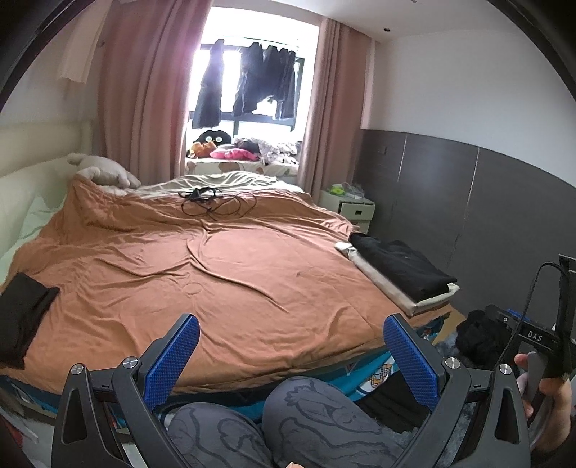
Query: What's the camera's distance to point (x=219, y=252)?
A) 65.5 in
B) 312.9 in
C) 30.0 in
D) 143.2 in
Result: C)
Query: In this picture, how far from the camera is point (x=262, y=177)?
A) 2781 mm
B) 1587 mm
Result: B)
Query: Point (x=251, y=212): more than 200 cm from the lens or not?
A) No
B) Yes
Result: A)
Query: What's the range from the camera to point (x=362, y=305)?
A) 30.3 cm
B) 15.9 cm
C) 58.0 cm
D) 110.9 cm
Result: C)
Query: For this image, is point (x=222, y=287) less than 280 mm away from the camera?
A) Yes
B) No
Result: B)
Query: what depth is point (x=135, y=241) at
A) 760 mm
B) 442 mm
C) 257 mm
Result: A)
